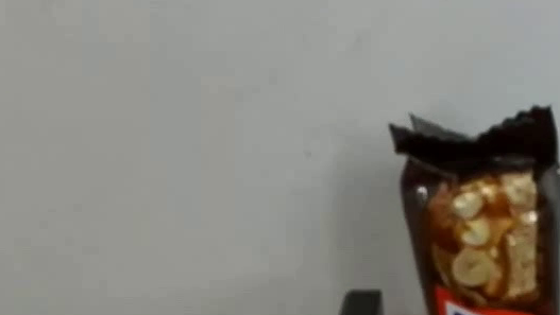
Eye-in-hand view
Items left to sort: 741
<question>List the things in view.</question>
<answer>A snack packet, a pale surface, and a small dark object at the bottom edge.</answer>
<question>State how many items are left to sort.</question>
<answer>741 items</answer>
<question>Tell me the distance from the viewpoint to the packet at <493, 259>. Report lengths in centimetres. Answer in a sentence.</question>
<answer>That's 14.4 cm.</answer>
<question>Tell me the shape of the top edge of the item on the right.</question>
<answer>It is a crimped, jagged edge that flares out to both sides.</answer>
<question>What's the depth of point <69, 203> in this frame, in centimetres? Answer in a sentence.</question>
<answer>That's 18.0 cm.</answer>
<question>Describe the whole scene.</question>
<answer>A dark packet with a picture of a nutty snack and a patch of red stands at the right side of the photo. The rest of the view is mostly a plain pale grey surface. A small dark object pokes in at the bottom edge.</answer>
